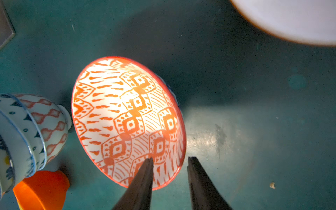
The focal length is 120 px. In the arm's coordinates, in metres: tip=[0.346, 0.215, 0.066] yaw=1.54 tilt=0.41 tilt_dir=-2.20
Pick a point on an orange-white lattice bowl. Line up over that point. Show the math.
Orange-white lattice bowl: pixel (127, 118)
Where the gripper would land: (173, 168)
Error right in the image ≈ -0.066 m
Error up in the image ≈ 0.020 m
Image right, in the arm's axes = (cos(yaw), sin(yaw)) = (cos(1.54), sin(1.54)) = (0.031, 1.000)
Image up, in the arm's axes = (-sin(yaw), cos(yaw)) = (-1.000, 0.031)
Move = error right × image right + error up × image up = -0.066 × (0.031, 1.000) + 0.020 × (-1.000, 0.031) = (-0.022, -0.065) m
Goal = tip + move = (0.346, 0.215) + (-0.022, -0.065) = (0.324, 0.150) m
Length of the move = √((-0.022)² + (-0.065)²) = 0.069 m
Lined up before moving (within 0.02 m)? 0.069 ≥ 0.02, so no
